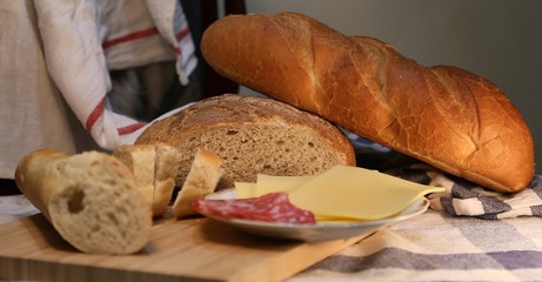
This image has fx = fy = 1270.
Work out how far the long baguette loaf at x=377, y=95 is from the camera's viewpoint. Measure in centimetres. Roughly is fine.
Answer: 118 cm.
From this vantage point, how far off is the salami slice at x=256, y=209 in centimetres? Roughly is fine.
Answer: 94 cm.
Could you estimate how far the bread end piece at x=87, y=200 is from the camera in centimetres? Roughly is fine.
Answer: 91 cm.
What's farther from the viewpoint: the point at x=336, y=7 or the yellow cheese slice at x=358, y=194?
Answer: The point at x=336, y=7.
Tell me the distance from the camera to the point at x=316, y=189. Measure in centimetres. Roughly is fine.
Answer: 100 cm.
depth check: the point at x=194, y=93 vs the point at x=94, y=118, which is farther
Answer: The point at x=194, y=93.
